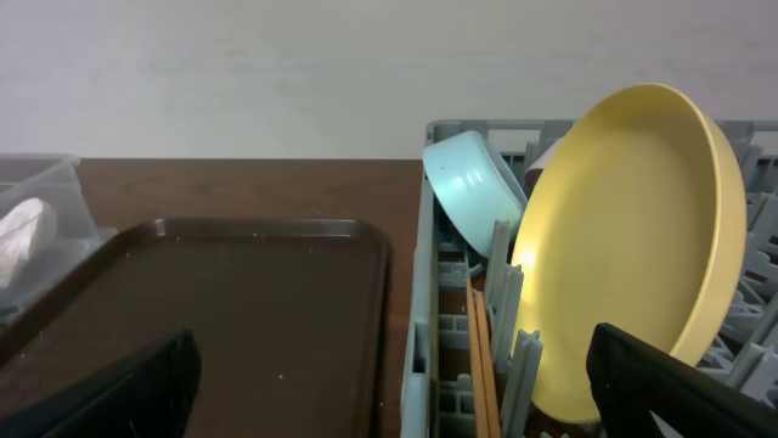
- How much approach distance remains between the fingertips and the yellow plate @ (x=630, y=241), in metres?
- 0.123 metres.
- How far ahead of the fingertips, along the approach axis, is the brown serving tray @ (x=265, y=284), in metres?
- 0.238 metres.
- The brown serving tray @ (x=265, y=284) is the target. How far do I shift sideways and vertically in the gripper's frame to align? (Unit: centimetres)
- 11.4 centimetres to the left, 13.9 centimetres down.
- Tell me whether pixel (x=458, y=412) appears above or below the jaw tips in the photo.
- Below.
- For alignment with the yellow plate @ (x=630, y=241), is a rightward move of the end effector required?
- Yes.
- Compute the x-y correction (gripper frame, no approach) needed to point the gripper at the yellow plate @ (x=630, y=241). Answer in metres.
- 0.136 metres to the right, 0.032 metres down.
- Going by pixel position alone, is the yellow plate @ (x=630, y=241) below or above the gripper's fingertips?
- Above.
